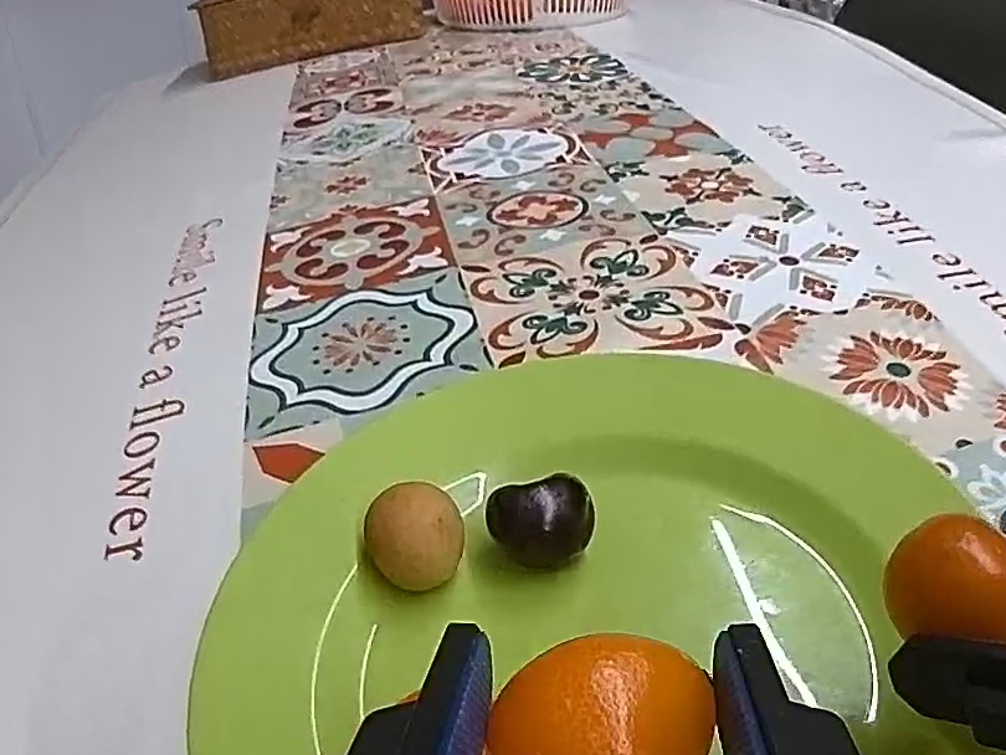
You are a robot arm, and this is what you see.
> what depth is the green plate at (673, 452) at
Roughly 9.3 inches
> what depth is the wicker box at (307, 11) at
Roughly 27.1 inches
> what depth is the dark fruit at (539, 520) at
Roughly 7.9 inches
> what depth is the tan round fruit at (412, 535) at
Roughly 7.7 inches
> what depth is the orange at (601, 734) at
Roughly 4.1 inches
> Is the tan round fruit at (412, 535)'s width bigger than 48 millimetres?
No
